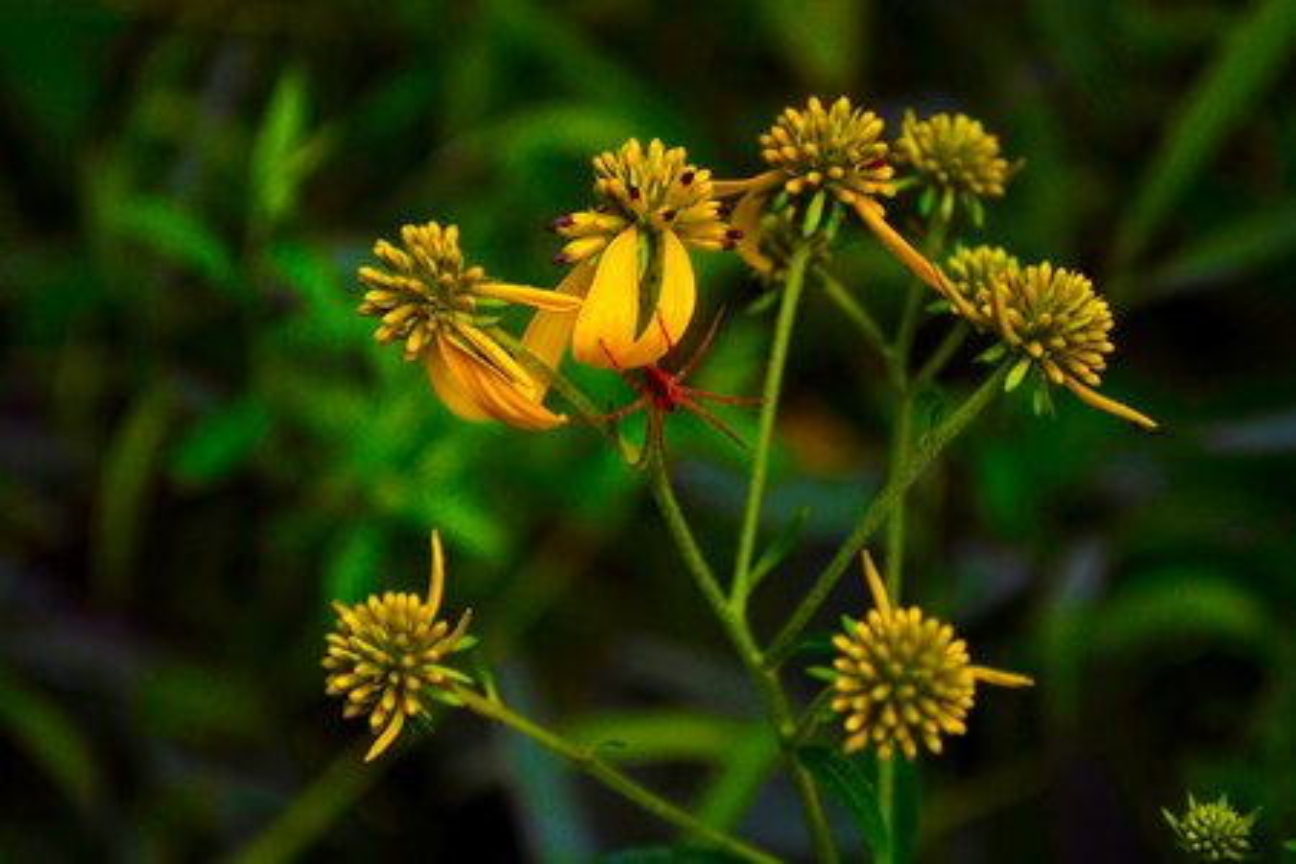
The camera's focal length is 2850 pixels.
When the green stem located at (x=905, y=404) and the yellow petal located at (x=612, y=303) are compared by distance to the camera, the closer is the yellow petal.
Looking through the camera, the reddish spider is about 31.0 cm away.
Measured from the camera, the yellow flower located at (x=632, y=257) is 30.3 cm away.
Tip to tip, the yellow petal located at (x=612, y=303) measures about 1.5 cm.
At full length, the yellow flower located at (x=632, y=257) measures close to 2.5 cm.
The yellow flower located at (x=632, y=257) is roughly 1.7 cm across.
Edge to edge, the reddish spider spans 1.8 cm.
